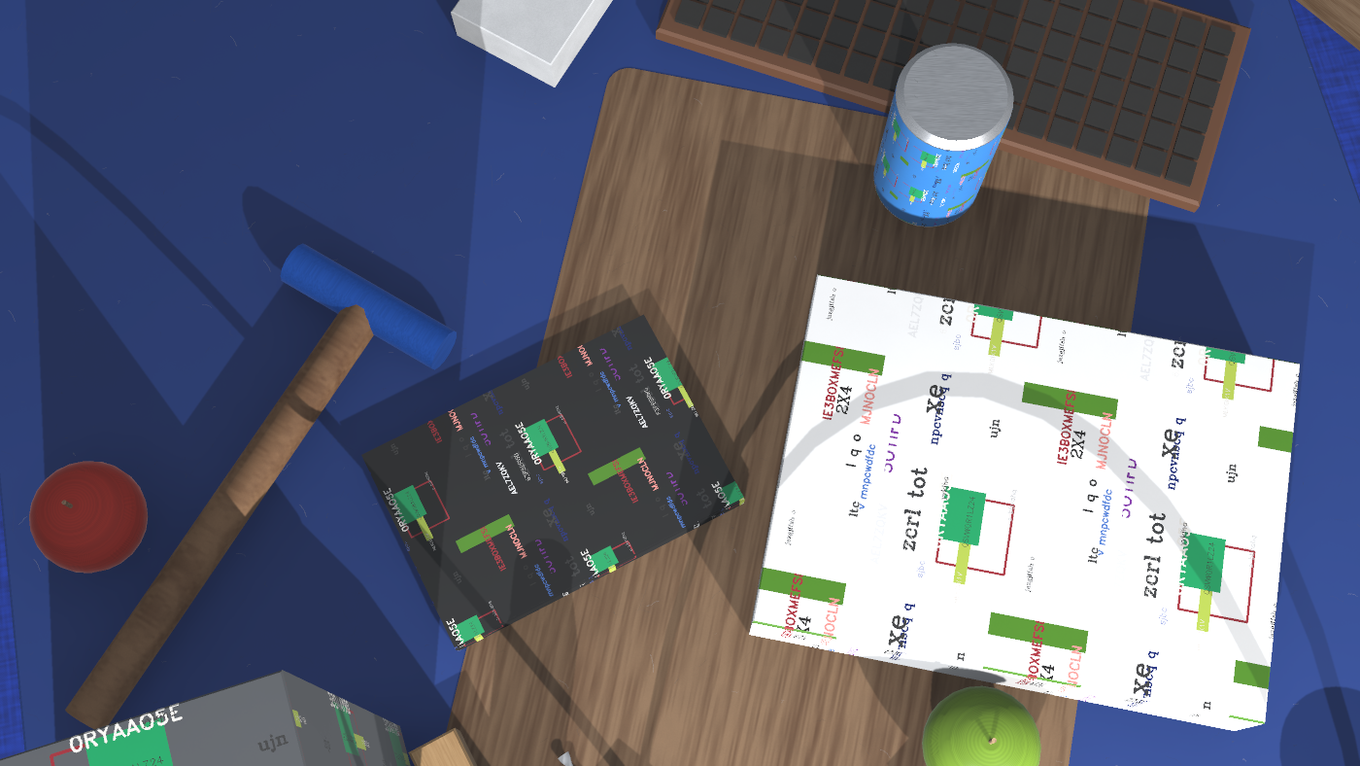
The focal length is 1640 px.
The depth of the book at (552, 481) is 96.6 cm.
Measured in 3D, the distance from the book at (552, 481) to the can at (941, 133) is 30.1 cm.
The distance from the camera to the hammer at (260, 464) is 95.8 cm.
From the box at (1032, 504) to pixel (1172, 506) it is 7.8 cm.
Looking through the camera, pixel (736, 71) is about 105.5 cm away.
